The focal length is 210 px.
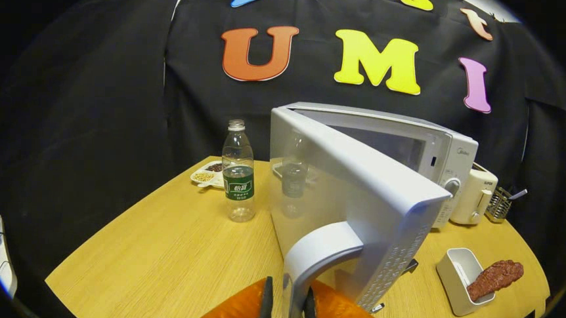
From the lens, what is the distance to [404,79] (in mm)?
680

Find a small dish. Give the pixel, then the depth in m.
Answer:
[209, 174], 0.593 m

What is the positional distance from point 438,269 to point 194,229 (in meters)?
0.47

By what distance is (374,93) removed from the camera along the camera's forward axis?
0.72 metres

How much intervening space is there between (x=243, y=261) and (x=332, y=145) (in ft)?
0.89

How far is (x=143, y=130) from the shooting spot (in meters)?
0.70

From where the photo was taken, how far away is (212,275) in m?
0.26

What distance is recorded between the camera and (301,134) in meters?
0.20

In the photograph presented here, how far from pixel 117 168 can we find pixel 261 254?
0.70 metres

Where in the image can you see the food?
[494,278]

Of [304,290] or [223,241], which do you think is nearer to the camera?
[304,290]

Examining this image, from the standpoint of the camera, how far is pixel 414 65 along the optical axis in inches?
25.63

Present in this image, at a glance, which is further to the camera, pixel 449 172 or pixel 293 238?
pixel 449 172

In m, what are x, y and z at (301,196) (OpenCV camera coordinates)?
(0.018, 0.042, 0.203)

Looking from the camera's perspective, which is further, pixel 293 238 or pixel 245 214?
pixel 245 214

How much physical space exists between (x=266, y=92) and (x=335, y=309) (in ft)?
2.55

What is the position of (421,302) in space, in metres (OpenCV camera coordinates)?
(0.208, 0.232, 0.187)

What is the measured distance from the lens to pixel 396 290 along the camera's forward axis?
0.727ft

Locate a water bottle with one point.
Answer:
(238, 173)

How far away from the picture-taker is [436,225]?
0.35 m
